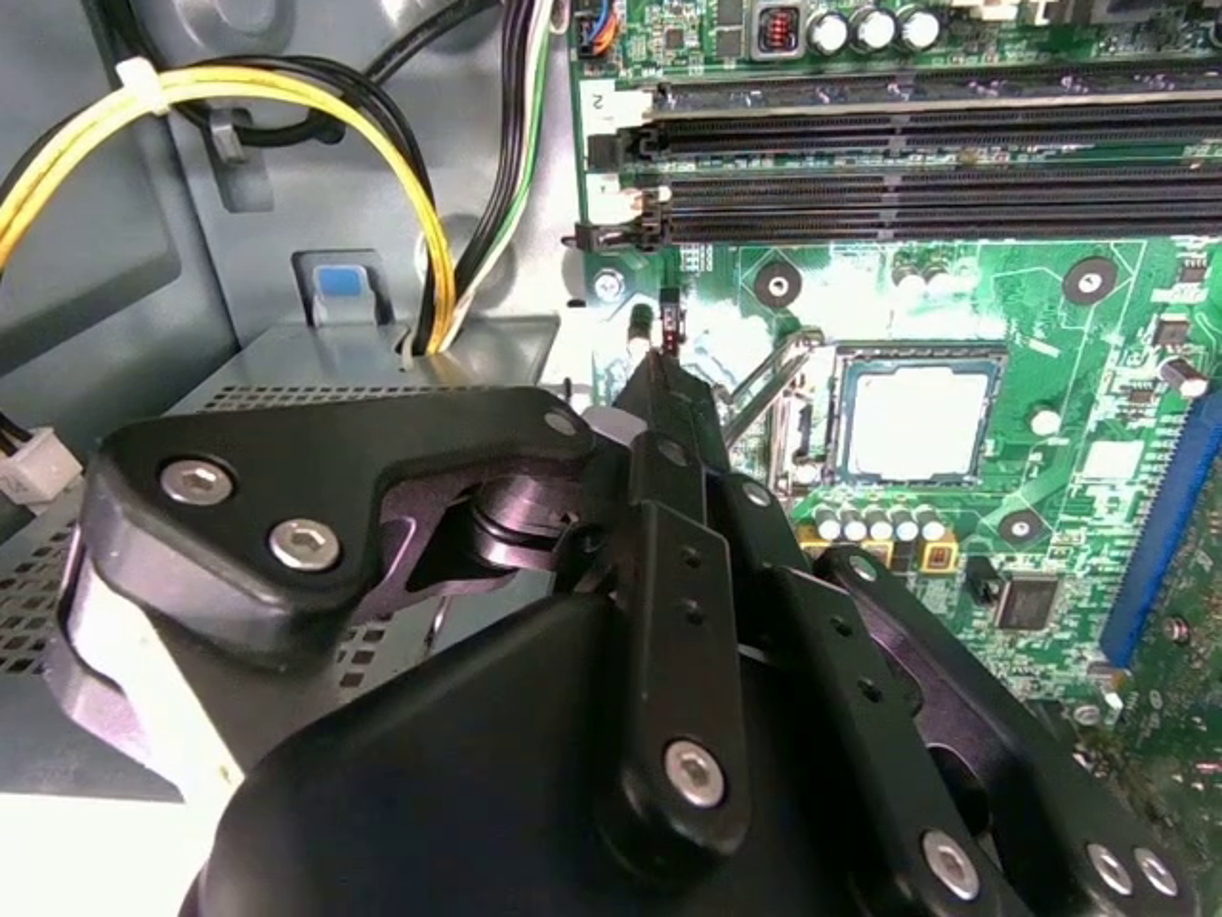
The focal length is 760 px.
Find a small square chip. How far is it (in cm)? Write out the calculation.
Pixel: (1028, 597)
Edges: (1001, 599), (1054, 606)
Span in pixels = sqrt((1054 - 1001)**2 + (606 - 599)**2) = 53 px
Actual span ~ 1.6 cm
Depth = focal length * actual span / span in pixels = 760 * 1.6 / 53 = 22.9 cm
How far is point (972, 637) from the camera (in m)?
0.246
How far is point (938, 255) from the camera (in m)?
0.184
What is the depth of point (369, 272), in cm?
21.2
